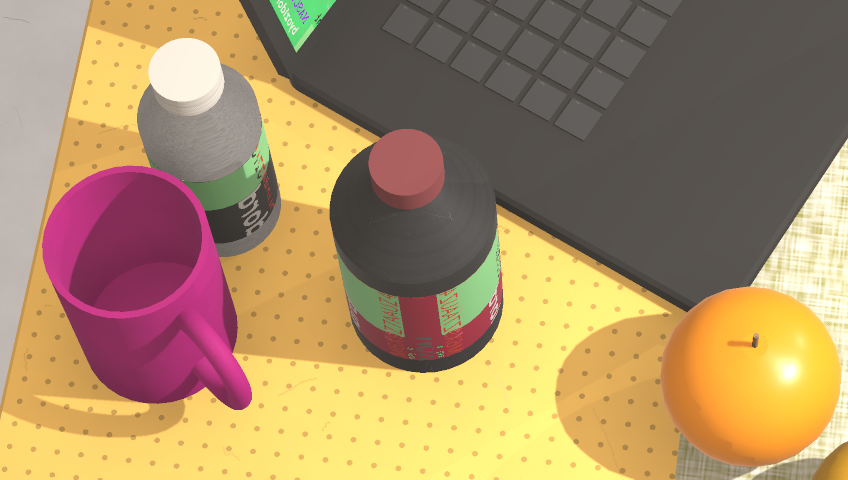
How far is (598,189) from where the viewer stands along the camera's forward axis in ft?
3.941

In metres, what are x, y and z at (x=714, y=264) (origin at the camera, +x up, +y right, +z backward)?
(-0.011, 0.129, -1.183)

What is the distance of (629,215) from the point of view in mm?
1195

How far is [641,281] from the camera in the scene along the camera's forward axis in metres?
1.186

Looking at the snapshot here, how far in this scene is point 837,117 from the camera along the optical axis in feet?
3.968

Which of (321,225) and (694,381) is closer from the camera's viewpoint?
(694,381)

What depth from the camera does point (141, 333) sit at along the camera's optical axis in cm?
111.2

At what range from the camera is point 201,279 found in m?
1.109

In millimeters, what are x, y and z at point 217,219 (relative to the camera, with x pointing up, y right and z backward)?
(9, -91, -1175)

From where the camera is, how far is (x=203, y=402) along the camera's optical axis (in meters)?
1.183

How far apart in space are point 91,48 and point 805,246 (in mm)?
348

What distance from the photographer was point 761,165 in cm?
120.2

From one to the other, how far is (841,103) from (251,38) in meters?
0.277

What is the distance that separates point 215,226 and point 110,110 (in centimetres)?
10.1

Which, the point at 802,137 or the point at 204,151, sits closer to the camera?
the point at 204,151

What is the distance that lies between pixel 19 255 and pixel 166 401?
74.5 cm

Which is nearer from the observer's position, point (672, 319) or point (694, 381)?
point (694, 381)
